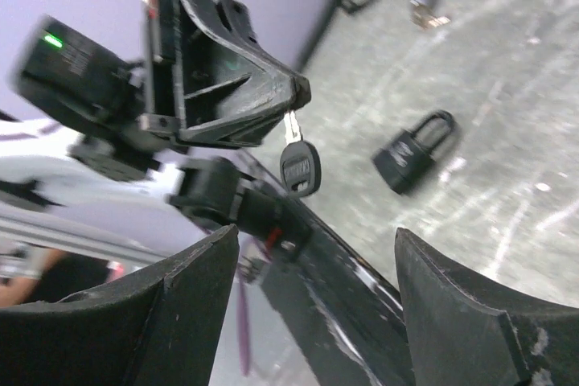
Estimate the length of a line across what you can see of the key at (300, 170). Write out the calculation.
Real size: about 3.7 cm
Endpoints: (300, 129), (300, 197)
Apparent size = 197 - 129 = 68 px
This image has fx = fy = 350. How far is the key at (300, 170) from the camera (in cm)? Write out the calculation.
Distance = focal length * real size / apparent size = 350 * 3.7 / 68 = 19.0 cm
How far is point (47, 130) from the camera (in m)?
0.36
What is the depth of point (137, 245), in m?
0.73
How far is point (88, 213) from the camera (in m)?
0.67
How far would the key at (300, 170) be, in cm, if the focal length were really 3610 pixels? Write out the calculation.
Distance = focal length * real size / apparent size = 3610 * 3.7 / 68 = 196.4 cm
